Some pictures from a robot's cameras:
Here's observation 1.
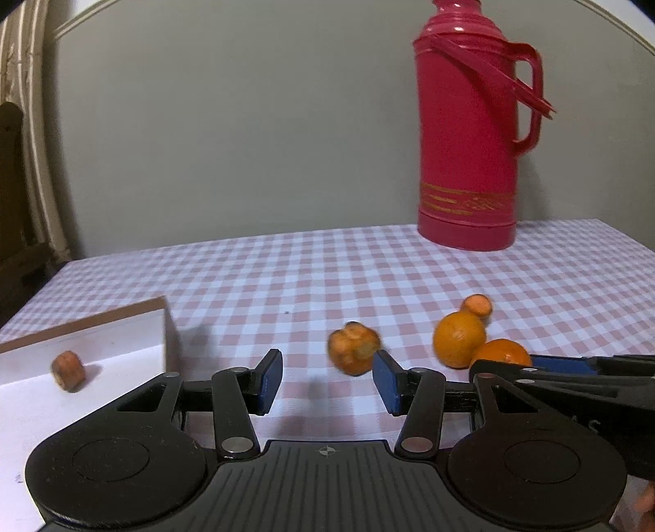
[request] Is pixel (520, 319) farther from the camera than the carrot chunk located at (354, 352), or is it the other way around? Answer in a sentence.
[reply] When pixel (520, 319) and the carrot chunk located at (354, 352) are compared by camera distance, the farther is pixel (520, 319).
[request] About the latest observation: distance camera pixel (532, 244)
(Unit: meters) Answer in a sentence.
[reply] Judging by eye, pixel (532, 244) is 0.377 metres from the camera.
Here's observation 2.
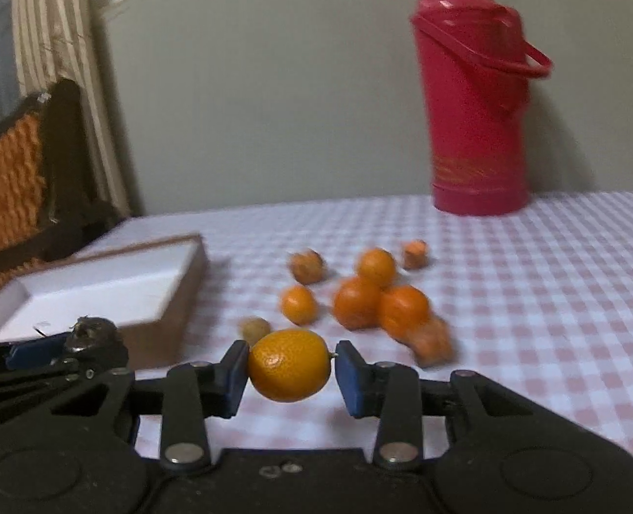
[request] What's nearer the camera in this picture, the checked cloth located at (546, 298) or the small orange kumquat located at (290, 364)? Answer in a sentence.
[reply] In the depth comparison of the checked cloth located at (546, 298) and the small orange kumquat located at (290, 364), the closer one is the small orange kumquat.
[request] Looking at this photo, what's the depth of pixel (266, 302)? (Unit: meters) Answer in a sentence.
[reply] The distance between the camera and pixel (266, 302) comes out to 0.342 metres.
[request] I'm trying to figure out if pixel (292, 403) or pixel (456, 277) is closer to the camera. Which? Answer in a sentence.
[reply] In the depth comparison of pixel (292, 403) and pixel (456, 277), the closer one is pixel (292, 403).
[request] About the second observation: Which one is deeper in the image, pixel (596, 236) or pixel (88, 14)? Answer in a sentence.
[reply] Comparing pixel (596, 236) and pixel (88, 14), the more distant object is pixel (88, 14).
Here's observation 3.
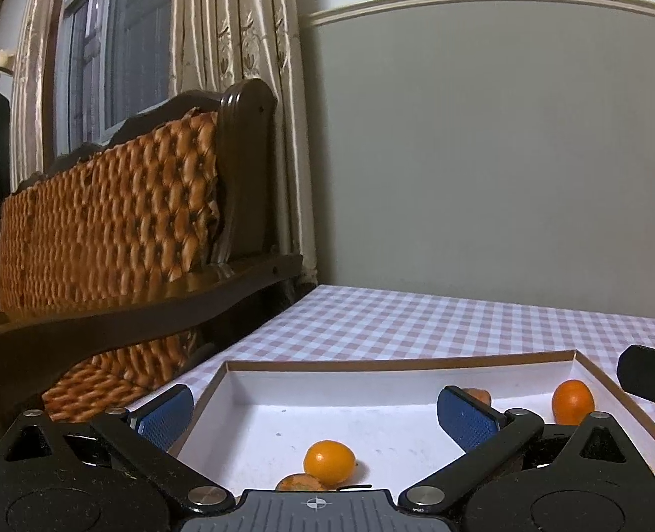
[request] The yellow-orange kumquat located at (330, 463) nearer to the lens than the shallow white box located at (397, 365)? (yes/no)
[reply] yes
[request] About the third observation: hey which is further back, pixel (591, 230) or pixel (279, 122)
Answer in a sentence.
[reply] Of the two, pixel (591, 230) and pixel (279, 122), the farther is pixel (279, 122).
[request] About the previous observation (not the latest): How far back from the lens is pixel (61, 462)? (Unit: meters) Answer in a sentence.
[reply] In camera coordinates, pixel (61, 462) has a depth of 0.043 metres.
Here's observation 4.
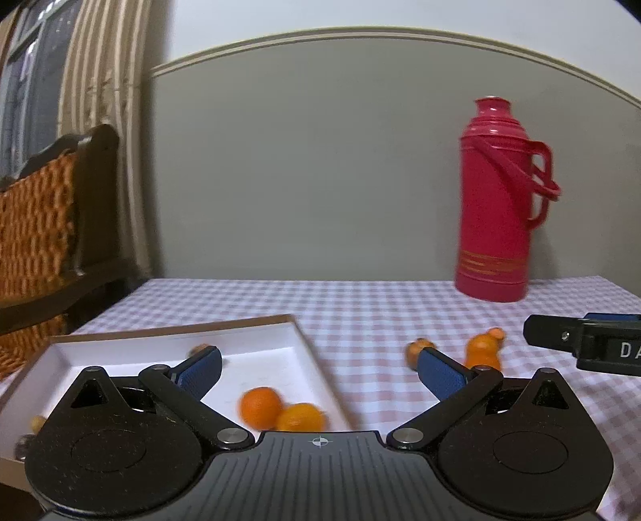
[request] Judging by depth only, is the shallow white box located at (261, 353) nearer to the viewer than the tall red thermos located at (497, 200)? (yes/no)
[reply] yes
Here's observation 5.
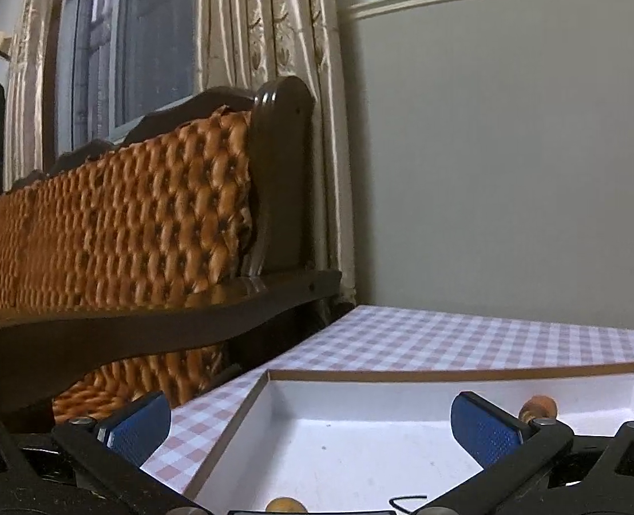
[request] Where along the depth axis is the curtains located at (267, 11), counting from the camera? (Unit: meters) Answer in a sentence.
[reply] The distance between the lens and the curtains located at (267, 11) is 0.720 metres.
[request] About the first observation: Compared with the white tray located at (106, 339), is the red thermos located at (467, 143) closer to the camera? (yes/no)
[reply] no
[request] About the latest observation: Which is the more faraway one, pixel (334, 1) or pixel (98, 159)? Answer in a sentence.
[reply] Between pixel (334, 1) and pixel (98, 159), the object deeper in the scene is pixel (98, 159).
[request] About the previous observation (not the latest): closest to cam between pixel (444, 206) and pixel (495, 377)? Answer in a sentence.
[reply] Weighing pixel (444, 206) against pixel (495, 377) for camera distance, the nearer is pixel (495, 377).
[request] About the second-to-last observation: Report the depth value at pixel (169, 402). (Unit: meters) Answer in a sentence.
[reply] From the lens, pixel (169, 402) is about 0.072 metres away.
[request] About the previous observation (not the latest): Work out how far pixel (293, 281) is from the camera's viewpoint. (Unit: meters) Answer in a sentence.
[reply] The depth of pixel (293, 281) is 0.610 metres.
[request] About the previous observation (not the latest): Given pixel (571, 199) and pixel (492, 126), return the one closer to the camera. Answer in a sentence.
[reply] Comparing pixel (571, 199) with pixel (492, 126), the nearer to the camera is pixel (492, 126).
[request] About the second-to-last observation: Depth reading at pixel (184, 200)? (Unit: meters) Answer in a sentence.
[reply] In camera coordinates, pixel (184, 200) has a depth of 0.638 metres.
